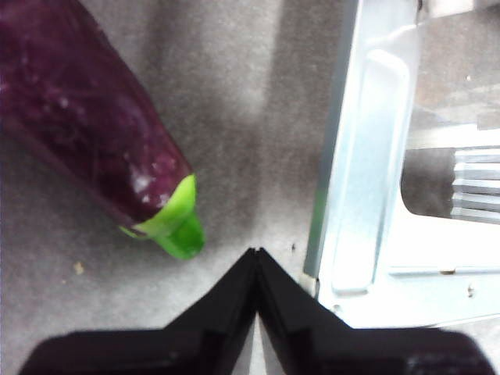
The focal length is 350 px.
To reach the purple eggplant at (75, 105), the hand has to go left.
